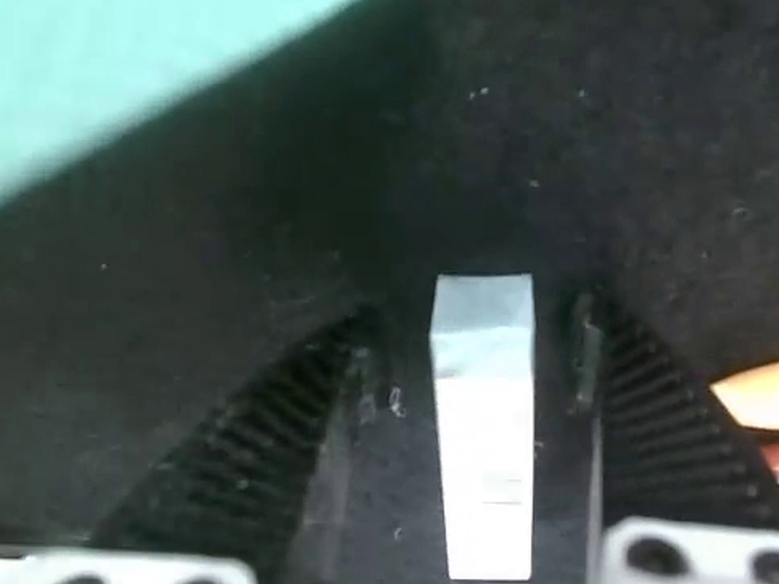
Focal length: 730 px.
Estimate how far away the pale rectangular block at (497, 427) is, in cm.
11.5
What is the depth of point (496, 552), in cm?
13.9
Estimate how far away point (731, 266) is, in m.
0.12
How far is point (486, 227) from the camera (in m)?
0.12
